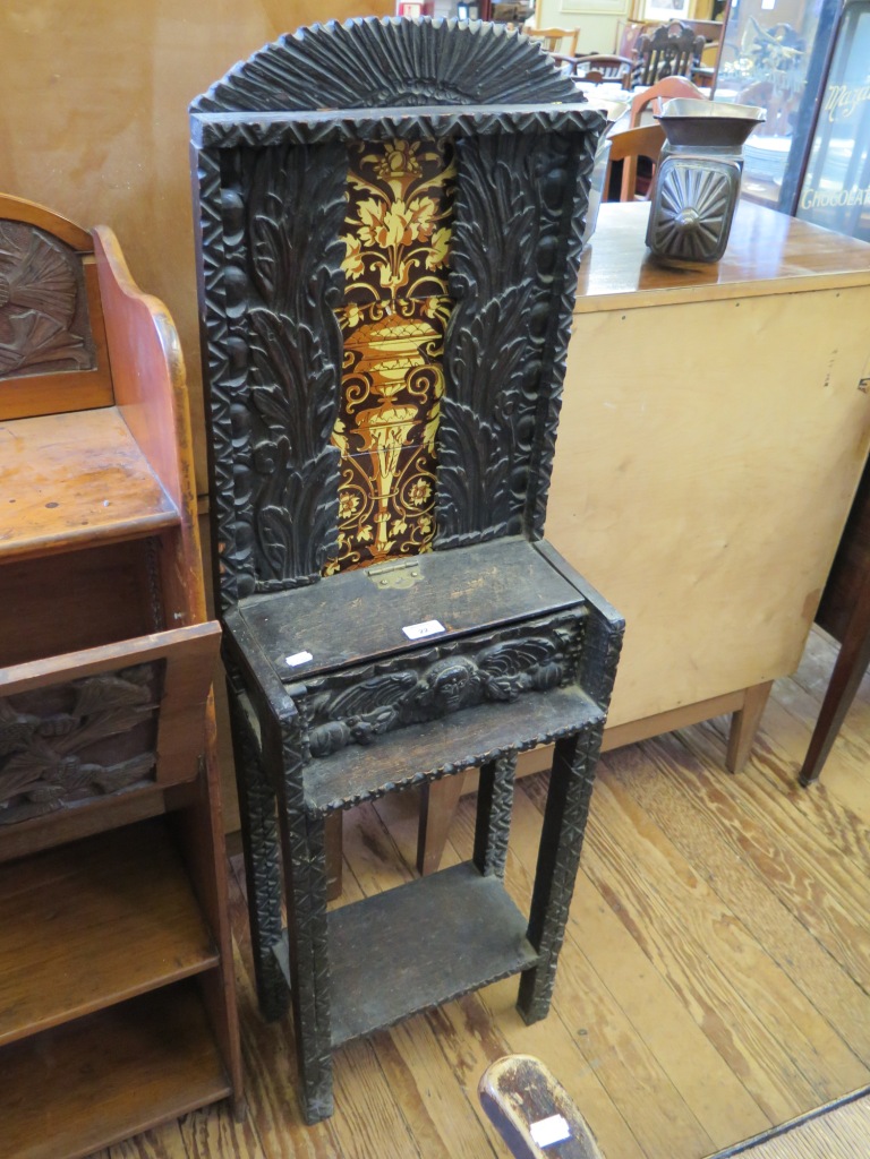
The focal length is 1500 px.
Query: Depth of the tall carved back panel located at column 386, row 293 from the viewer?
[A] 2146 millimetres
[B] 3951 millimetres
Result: [A] 2146 millimetres
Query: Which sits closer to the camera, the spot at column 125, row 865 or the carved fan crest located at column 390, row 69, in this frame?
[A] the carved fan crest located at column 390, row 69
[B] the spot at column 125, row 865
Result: [A] the carved fan crest located at column 390, row 69
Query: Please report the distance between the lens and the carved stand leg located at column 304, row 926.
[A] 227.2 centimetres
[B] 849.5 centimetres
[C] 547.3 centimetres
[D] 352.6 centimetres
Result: [A] 227.2 centimetres
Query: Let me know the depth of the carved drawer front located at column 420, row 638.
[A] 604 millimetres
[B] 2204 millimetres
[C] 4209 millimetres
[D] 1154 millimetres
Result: [B] 2204 millimetres
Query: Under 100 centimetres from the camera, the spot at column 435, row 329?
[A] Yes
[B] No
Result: [B] No
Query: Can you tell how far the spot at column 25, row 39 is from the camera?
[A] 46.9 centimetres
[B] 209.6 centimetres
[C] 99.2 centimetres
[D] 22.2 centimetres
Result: [B] 209.6 centimetres
